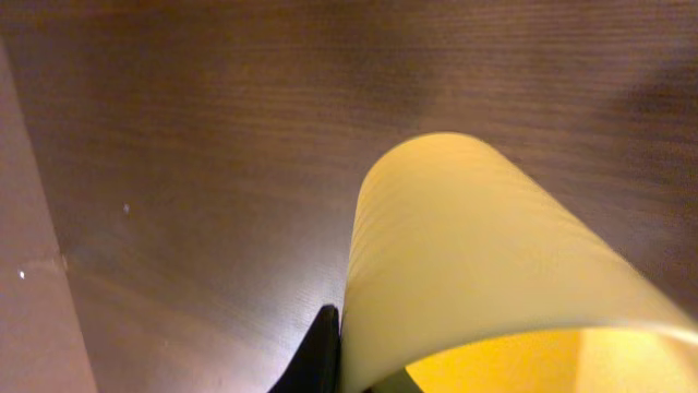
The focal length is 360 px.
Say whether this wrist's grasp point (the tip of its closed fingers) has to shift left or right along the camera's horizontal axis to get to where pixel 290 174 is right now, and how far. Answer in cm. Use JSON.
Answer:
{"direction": "left", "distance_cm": 4.0}

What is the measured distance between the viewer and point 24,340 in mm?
453

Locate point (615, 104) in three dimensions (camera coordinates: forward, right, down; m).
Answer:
(0.150, 0.114, -0.040)

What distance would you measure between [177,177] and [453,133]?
236 millimetres

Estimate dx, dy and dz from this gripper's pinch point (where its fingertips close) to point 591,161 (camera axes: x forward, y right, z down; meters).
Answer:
(0.065, 0.111, -0.050)

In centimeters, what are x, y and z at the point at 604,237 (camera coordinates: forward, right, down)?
(16.6, 12.0, 1.9)

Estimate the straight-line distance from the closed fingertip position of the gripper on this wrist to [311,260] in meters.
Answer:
0.163

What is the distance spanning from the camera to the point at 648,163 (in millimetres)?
151

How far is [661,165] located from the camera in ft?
0.488

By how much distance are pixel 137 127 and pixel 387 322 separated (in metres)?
0.321

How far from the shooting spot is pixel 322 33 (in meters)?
0.204

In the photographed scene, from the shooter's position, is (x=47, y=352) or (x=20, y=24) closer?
(x=20, y=24)

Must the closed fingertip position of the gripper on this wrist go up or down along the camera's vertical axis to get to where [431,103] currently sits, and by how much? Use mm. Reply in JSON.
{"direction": "up", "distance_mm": 83}

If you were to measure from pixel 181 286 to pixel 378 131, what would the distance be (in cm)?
26.2

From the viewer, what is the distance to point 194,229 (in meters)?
0.310

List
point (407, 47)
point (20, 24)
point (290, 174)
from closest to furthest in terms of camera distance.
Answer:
point (407, 47) < point (290, 174) < point (20, 24)

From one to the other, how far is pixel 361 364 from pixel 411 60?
161mm

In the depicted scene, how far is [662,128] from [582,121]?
2.8cm

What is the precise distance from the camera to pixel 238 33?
23.1 cm

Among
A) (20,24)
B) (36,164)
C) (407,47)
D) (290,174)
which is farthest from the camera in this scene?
(36,164)

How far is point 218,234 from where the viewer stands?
0.296 metres

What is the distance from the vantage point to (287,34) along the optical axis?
0.215 metres

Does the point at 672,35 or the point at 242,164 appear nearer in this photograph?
the point at 672,35

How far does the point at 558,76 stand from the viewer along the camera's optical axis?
0.515 feet

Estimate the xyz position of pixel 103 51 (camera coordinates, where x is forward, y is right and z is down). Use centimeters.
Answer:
(30.2, -21.4, -12.6)

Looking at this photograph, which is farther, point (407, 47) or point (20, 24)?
point (20, 24)

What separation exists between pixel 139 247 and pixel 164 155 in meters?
0.121
